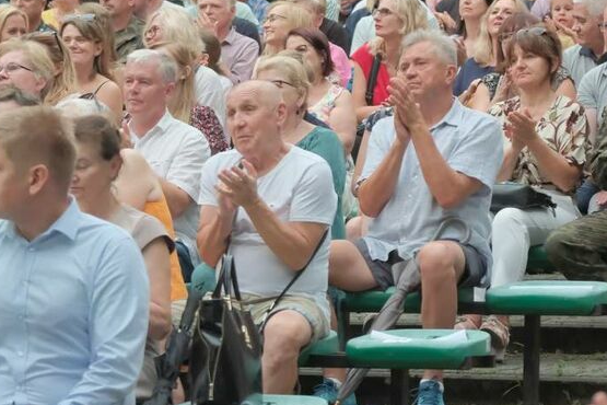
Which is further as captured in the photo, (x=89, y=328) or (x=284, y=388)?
(x=284, y=388)

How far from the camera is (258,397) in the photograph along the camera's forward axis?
7034 millimetres

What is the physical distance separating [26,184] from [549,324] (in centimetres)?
403

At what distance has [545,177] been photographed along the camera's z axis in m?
9.81

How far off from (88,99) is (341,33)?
5221mm

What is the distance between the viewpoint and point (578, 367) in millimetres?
9268

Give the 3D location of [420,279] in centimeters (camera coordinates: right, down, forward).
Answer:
(47, 31, 843)

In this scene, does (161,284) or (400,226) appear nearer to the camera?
(161,284)

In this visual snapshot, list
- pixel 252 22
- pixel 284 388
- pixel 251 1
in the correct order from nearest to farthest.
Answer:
pixel 284 388 → pixel 252 22 → pixel 251 1

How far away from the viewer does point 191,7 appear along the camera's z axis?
13837 millimetres

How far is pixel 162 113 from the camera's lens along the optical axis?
8.91 metres

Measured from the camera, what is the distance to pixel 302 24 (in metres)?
11.1

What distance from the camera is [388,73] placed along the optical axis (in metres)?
11.5

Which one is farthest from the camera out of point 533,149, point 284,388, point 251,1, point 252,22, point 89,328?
point 251,1

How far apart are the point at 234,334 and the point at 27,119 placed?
3.29 ft

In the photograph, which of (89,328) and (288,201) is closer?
(89,328)

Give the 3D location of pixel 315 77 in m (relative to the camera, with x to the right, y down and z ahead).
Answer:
(0.06, -0.64, 10.65)

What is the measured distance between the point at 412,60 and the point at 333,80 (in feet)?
7.20

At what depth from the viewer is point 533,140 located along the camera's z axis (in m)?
9.40

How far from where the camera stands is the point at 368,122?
10.7 m

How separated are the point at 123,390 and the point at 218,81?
13.9 feet

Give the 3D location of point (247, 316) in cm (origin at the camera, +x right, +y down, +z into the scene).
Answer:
(-18, 38, 685)

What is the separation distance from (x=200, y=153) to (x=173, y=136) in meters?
0.15
